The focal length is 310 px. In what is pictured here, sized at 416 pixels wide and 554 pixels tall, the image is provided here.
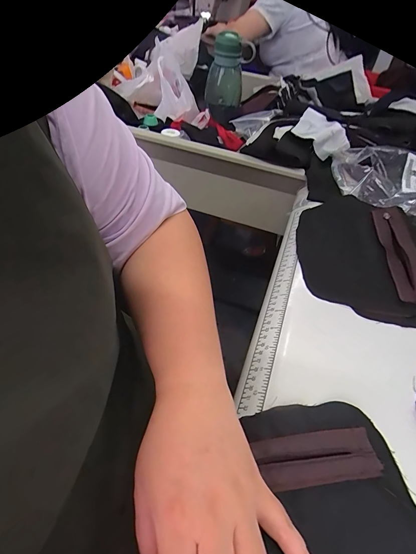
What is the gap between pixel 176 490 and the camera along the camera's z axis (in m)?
0.18

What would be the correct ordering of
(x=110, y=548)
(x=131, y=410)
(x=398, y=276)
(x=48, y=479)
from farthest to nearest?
(x=398, y=276) → (x=131, y=410) → (x=110, y=548) → (x=48, y=479)

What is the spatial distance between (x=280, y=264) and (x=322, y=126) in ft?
1.03

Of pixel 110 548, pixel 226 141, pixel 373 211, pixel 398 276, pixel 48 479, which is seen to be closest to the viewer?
pixel 48 479

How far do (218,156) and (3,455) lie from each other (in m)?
0.56

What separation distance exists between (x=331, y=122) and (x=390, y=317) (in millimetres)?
388

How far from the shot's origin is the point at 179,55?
83.8 centimetres

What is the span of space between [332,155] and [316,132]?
51mm

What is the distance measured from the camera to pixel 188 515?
0.18 metres

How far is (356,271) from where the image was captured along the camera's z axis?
40.4 cm

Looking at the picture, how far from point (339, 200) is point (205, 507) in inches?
17.49

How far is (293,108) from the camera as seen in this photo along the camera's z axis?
0.64m

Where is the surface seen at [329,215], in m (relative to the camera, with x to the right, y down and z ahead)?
(0.181, -0.092, 0.471)

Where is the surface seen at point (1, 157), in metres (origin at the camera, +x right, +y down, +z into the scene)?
(-0.107, -0.062, 0.163)

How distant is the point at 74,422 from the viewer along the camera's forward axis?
205mm

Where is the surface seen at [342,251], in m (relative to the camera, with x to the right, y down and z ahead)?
(0.185, -0.035, 0.433)

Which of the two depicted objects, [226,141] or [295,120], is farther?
[226,141]

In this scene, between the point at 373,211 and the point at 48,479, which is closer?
the point at 48,479

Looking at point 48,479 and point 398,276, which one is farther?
point 398,276

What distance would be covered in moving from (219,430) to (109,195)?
7.97 inches

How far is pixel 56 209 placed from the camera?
19.0 cm

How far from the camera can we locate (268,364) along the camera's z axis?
30.2cm

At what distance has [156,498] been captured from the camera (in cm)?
18.7
